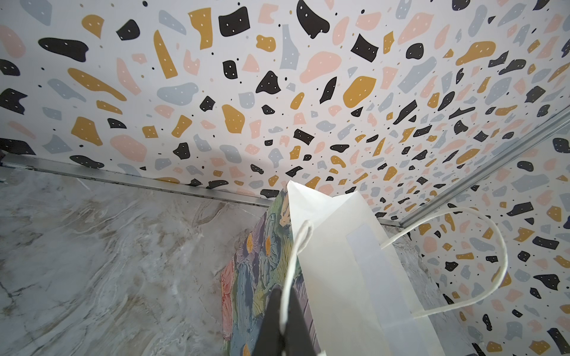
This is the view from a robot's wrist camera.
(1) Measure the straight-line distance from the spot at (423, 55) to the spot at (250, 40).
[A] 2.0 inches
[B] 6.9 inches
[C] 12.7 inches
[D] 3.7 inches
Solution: [C]
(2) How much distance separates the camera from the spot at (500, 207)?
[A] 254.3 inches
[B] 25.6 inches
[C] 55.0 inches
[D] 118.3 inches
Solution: [B]
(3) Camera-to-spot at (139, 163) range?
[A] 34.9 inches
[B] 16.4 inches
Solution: [B]
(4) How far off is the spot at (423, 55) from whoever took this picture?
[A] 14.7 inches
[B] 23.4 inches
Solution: [A]
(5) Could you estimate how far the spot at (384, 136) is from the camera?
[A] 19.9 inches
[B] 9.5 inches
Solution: [A]
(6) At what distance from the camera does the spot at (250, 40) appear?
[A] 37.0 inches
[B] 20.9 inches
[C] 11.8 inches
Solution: [C]
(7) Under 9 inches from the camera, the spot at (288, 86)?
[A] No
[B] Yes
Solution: [A]
